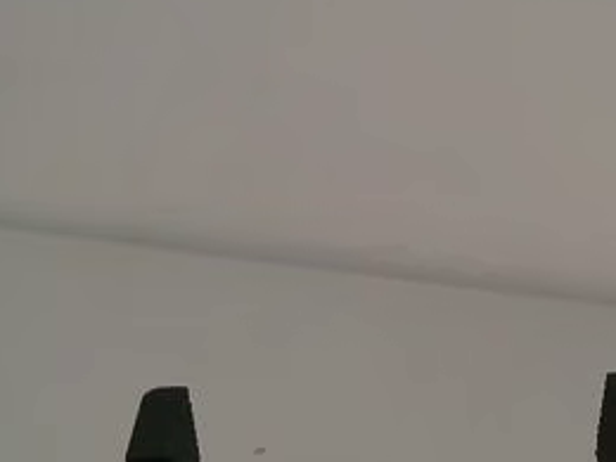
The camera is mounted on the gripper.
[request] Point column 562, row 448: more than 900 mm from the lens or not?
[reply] no
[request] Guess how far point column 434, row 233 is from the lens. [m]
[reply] Estimated at 0.571 m.
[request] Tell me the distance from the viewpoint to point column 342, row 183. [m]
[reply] It's 0.575 m away.
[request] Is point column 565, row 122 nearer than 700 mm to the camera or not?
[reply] yes
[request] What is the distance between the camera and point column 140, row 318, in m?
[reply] The camera is 0.550 m from point column 140, row 318.
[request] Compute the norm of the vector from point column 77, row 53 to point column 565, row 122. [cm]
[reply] 29.5 cm
